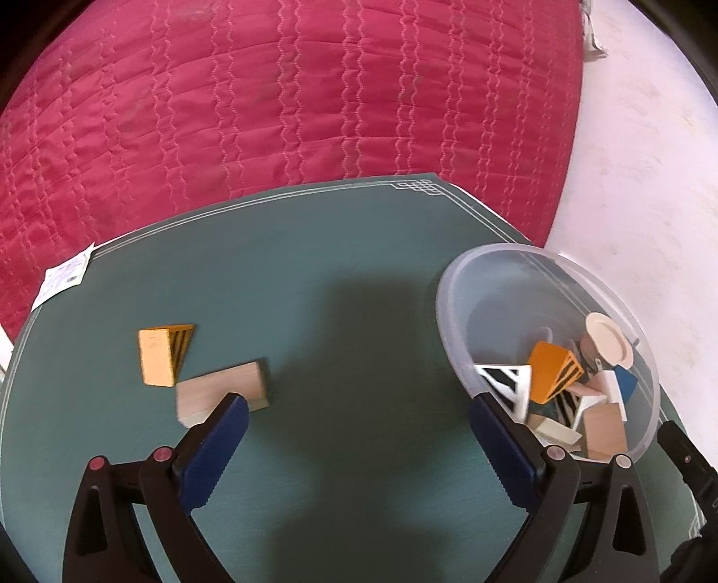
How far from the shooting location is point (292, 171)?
405 millimetres

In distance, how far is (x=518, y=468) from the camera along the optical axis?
65mm

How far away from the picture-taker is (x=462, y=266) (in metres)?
0.209

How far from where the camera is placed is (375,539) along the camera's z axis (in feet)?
0.352

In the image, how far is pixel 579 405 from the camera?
129mm

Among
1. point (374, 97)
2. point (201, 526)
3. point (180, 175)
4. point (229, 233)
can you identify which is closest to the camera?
point (201, 526)

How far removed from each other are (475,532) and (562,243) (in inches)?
36.40

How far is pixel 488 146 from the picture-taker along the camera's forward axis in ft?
1.548

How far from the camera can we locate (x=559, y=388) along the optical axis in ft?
0.473

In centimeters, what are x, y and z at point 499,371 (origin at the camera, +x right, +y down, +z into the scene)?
(8.1, 3.3, 14.4)

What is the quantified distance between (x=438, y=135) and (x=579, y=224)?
570 millimetres

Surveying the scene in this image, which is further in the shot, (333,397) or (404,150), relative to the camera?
(404,150)

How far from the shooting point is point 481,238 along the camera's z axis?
1.033 ft

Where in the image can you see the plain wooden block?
(222, 394)

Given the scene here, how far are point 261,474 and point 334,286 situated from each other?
162 mm

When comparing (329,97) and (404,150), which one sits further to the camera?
(404,150)

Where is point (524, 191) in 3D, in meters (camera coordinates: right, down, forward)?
(0.430, -0.322, 0.579)

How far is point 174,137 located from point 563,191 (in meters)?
0.998
